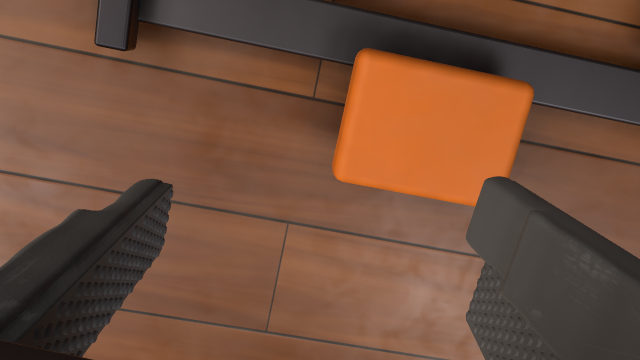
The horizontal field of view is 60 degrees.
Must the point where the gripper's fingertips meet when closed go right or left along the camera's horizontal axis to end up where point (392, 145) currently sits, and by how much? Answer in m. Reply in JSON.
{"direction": "right", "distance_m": 0.046}

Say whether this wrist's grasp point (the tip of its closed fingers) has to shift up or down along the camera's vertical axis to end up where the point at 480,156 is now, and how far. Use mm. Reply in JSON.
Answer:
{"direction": "up", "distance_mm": 40}

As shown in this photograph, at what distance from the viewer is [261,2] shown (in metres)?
0.377

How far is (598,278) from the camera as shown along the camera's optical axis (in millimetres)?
115

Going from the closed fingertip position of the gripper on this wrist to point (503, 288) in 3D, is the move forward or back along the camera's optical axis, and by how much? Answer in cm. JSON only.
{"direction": "back", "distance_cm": 3.6}

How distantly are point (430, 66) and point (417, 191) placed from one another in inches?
3.27

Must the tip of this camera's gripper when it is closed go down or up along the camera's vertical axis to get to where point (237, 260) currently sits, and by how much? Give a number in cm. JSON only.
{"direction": "down", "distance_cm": 4.1}

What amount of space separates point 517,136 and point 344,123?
115 mm

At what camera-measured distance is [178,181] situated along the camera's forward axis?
428 millimetres

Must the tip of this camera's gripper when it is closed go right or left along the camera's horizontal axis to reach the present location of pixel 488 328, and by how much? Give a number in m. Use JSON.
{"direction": "right", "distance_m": 0.050}

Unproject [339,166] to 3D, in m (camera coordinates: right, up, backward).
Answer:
(0.013, 0.009, -0.368)

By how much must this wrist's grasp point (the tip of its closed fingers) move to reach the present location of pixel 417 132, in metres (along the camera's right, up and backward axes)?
(0.063, 0.056, -0.178)

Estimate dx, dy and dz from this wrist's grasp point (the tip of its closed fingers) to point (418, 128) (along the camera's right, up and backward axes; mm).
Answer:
(63, 58, -177)

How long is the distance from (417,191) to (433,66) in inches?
3.27

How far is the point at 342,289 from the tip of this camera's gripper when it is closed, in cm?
28.3

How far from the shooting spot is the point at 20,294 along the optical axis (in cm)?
9.8

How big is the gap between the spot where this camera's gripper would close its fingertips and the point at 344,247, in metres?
0.267

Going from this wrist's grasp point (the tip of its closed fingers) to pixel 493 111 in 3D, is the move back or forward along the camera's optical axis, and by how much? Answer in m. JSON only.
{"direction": "forward", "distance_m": 0.177}

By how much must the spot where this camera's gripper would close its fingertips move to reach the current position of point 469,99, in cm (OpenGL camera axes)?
(9.5, 7.7, -17.4)

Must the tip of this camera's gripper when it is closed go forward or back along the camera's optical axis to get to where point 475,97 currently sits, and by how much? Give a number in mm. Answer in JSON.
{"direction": "forward", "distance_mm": 174}
